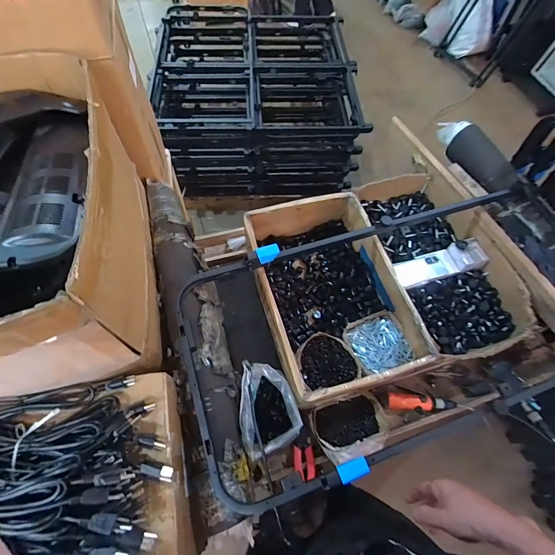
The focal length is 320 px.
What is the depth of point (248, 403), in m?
0.671
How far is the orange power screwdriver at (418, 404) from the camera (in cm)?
88.3
